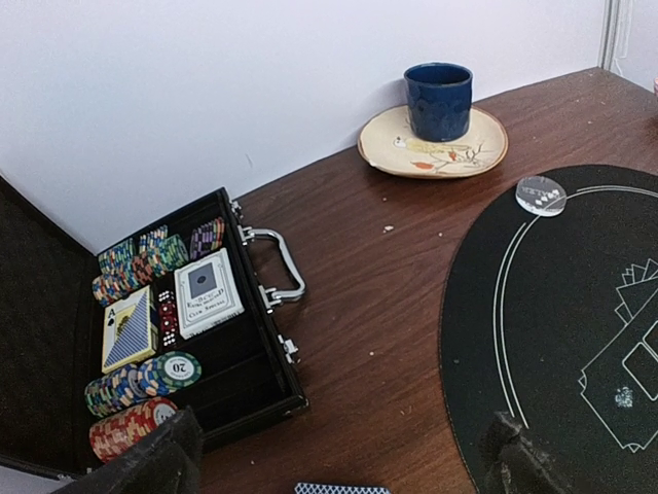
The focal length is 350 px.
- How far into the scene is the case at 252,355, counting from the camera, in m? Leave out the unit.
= 0.283
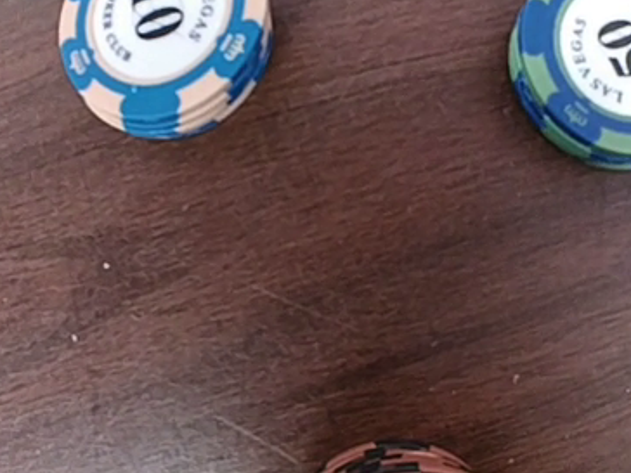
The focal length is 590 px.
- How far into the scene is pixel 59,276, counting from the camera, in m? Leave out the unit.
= 0.115
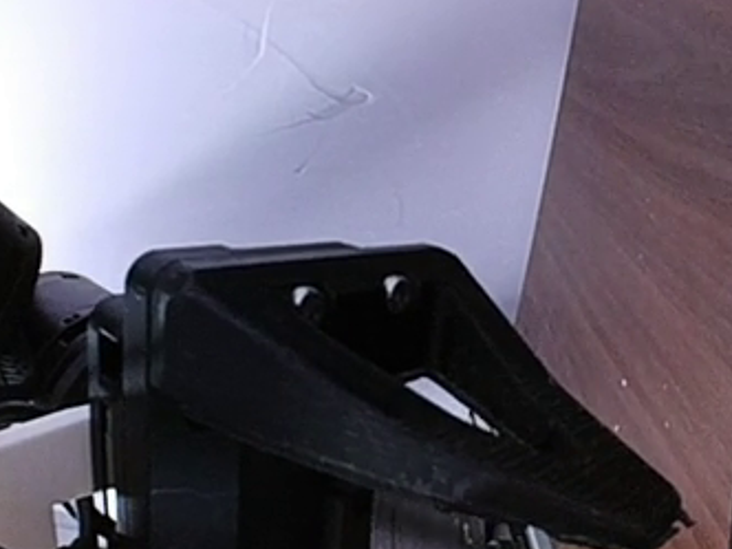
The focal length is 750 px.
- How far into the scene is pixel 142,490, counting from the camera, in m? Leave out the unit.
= 0.122
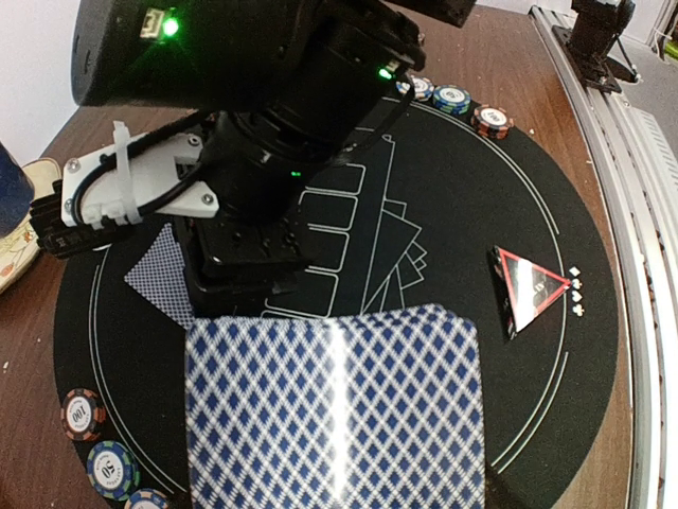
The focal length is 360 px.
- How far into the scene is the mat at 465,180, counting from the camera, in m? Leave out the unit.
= 0.286
